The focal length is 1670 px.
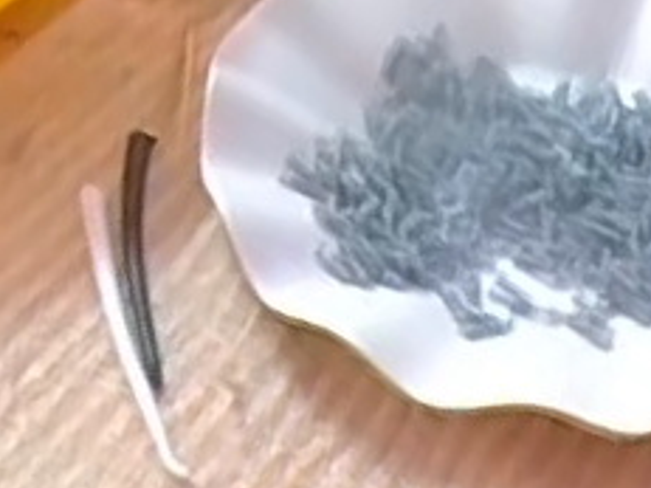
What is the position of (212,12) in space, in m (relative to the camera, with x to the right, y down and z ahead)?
(-0.033, -0.069, 0.504)

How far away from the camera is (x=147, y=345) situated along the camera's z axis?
0.42m

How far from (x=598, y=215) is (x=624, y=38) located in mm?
75

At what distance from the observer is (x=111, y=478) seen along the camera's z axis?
0.39 m

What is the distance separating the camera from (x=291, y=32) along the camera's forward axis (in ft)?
1.54

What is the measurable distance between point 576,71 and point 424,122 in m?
0.06

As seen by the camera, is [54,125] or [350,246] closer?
[350,246]

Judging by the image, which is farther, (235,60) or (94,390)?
(235,60)

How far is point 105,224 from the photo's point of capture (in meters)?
0.44

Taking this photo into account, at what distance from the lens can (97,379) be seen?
41.0 centimetres

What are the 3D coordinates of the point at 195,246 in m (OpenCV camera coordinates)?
(-0.033, 0.001, 0.435)

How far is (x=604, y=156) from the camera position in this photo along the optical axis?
45.3 cm

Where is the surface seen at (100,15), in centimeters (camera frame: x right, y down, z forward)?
(-6.6, -6.7, 50.4)

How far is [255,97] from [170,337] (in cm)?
7.3

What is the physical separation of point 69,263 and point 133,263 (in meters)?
0.02

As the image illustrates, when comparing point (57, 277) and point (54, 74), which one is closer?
point (57, 277)

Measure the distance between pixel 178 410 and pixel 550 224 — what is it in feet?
0.36

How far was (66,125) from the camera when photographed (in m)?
0.47

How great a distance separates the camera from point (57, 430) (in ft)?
1.31

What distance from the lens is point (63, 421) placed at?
402mm

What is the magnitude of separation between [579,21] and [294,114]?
9.7cm
